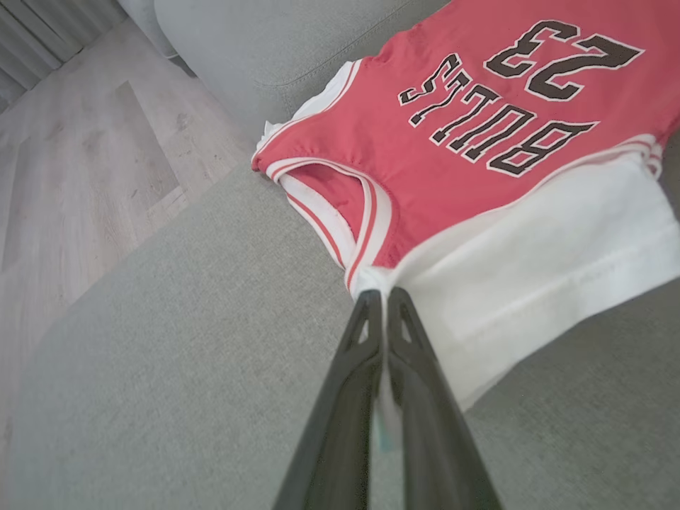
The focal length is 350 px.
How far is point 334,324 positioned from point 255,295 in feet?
0.225

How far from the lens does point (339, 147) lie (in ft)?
0.938

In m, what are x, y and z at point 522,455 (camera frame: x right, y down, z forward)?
(0.080, 0.089, 0.138)

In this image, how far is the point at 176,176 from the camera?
1.169 m

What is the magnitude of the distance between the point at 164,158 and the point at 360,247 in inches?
49.43

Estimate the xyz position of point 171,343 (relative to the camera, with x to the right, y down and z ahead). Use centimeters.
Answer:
(-12.2, 6.5, 26.2)

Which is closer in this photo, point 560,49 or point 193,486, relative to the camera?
point 193,486

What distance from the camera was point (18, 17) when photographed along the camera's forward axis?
8.062 ft

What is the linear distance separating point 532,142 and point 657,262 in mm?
113

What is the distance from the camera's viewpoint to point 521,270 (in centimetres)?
13.2

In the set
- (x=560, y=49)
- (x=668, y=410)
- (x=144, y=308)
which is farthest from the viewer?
(x=144, y=308)

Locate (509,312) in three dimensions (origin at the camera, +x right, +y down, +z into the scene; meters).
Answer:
(0.068, 0.023, 0.131)

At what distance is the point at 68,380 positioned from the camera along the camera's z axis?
29.5cm

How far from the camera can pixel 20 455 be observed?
27.7cm

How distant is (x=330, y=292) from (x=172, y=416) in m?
0.129

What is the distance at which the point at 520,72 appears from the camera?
0.252 metres

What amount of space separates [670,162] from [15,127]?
3.046m

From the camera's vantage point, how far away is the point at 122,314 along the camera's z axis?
30.8cm

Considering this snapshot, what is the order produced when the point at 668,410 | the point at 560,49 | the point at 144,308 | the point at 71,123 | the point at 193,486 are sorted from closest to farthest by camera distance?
the point at 668,410, the point at 193,486, the point at 560,49, the point at 144,308, the point at 71,123

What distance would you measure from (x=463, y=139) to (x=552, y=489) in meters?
0.210

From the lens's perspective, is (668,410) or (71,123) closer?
(668,410)

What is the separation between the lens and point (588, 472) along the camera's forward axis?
12.6cm

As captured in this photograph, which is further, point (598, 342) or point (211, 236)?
point (211, 236)
